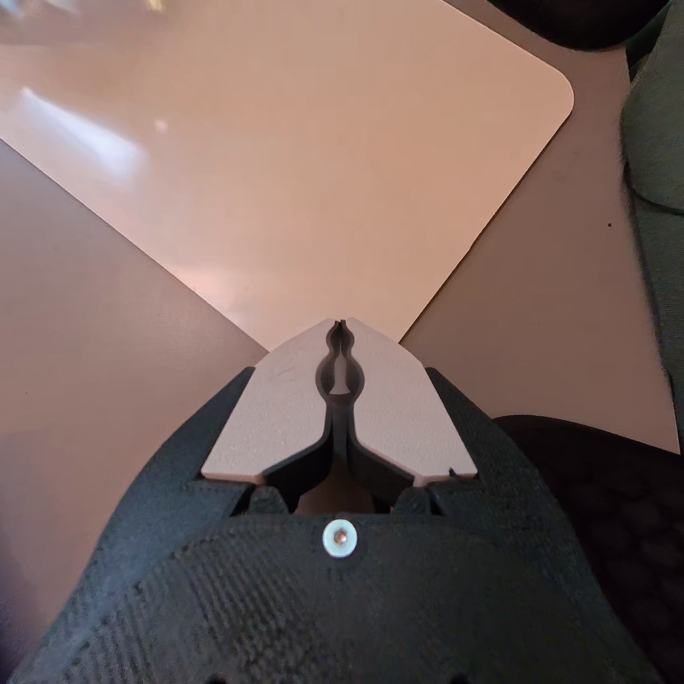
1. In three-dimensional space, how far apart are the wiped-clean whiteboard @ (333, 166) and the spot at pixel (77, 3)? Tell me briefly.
About 19.3 centimetres, straight-line.
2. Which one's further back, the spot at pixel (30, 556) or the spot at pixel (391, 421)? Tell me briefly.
The spot at pixel (30, 556), I'd say.
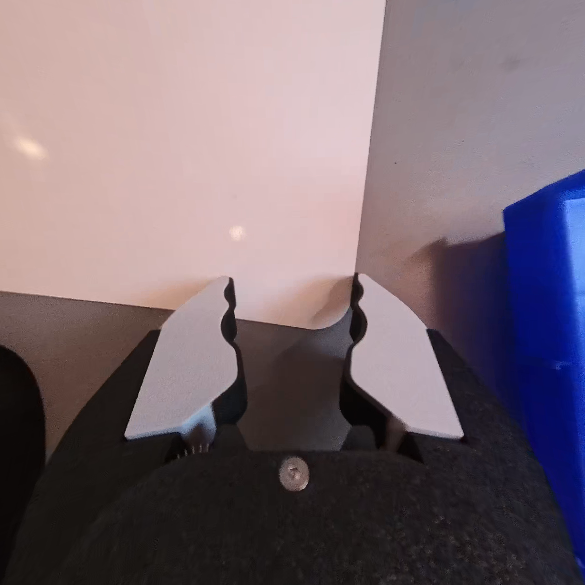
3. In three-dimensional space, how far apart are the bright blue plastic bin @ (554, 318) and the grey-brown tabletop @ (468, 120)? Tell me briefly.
About 10.9 centimetres, straight-line.
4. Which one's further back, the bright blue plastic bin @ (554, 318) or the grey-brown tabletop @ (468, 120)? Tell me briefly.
The grey-brown tabletop, I'd say.
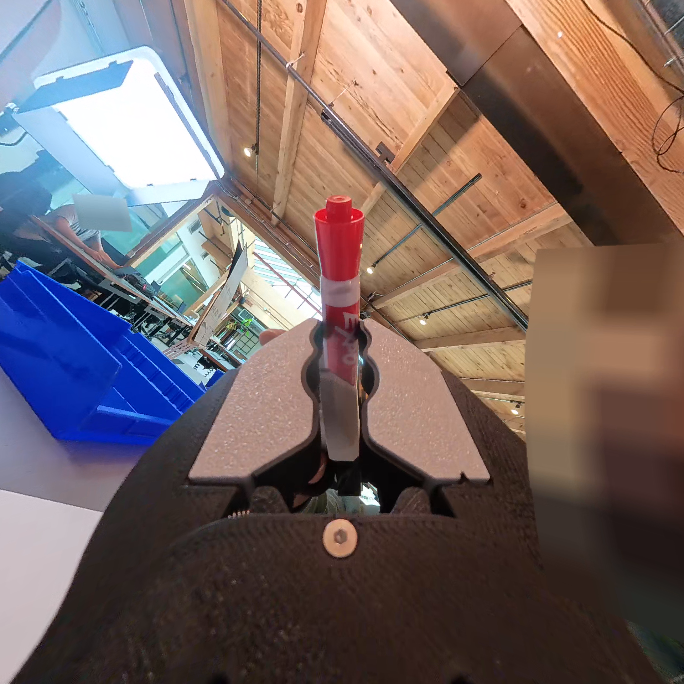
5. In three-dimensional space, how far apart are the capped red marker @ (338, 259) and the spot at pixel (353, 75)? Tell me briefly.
About 338.8 centimetres, straight-line.
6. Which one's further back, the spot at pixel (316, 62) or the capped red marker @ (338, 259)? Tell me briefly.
The spot at pixel (316, 62), I'd say.
